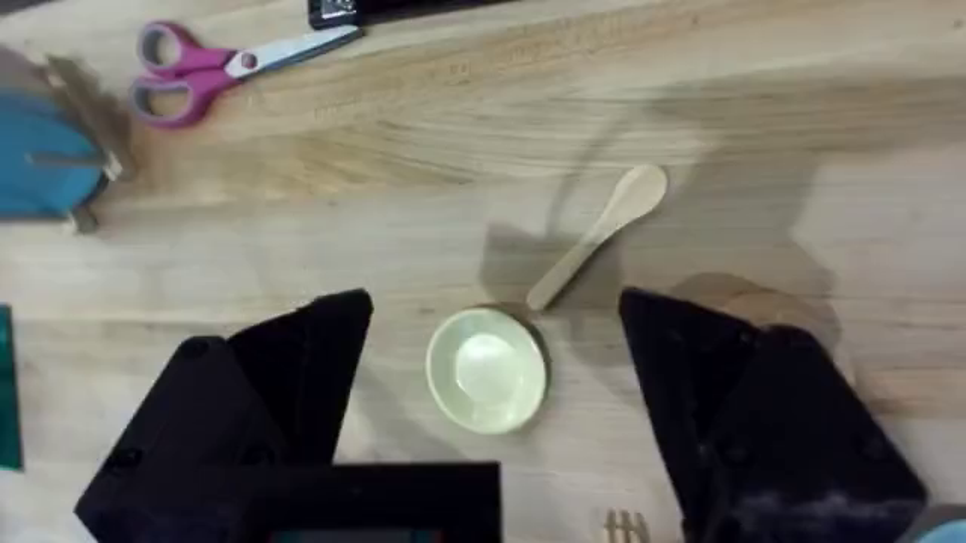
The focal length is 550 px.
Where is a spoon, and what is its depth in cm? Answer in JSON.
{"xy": [598, 236], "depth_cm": 32.5}
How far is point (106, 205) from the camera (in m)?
0.46
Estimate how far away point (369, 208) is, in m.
0.38
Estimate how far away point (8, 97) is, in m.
0.38
